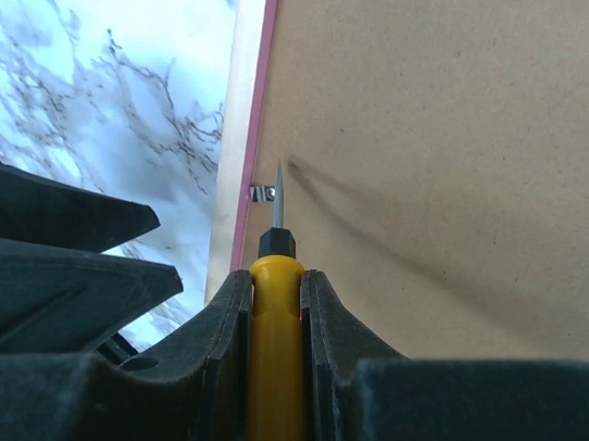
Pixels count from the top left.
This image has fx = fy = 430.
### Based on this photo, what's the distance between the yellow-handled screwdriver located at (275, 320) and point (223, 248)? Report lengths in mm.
139

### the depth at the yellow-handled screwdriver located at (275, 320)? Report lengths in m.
0.114

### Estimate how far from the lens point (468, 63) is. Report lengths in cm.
14.2

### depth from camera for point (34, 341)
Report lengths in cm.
15.6

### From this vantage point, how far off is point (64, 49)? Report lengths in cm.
27.9

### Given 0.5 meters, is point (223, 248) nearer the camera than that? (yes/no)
yes

